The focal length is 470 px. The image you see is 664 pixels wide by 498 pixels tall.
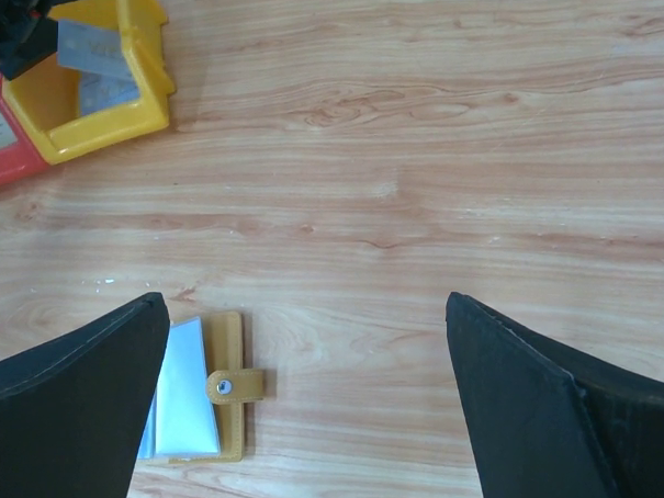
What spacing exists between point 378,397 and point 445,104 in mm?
227

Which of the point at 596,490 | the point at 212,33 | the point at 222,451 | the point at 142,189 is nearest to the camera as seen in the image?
the point at 596,490

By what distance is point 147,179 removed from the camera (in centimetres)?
41.3

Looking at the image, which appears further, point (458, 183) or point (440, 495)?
point (458, 183)

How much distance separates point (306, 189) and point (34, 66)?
0.248 m

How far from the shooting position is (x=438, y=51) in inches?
15.32

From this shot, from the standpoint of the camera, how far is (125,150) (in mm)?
428

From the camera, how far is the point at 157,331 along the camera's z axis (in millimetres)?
138

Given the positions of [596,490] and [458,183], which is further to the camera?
[458,183]

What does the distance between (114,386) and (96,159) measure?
15.26 inches

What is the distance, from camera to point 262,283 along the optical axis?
1.178 feet

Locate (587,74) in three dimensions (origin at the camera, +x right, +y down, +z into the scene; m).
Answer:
(0.188, -0.129, 0.356)

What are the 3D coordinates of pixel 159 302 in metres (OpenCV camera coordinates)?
(-0.053, 0.016, 0.141)

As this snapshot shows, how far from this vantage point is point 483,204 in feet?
1.122

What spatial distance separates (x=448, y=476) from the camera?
0.294 meters

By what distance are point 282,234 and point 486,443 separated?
0.269 meters

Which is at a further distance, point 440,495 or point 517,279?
point 517,279

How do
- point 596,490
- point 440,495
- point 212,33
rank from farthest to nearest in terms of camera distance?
point 212,33
point 440,495
point 596,490

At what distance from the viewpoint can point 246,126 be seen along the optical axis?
0.407 metres

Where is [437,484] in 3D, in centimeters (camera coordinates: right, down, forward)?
(6.5, 14.6, 29.4)

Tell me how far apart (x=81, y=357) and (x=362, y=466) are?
0.254m

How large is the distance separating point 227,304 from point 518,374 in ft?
0.942

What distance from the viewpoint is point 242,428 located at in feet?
1.041
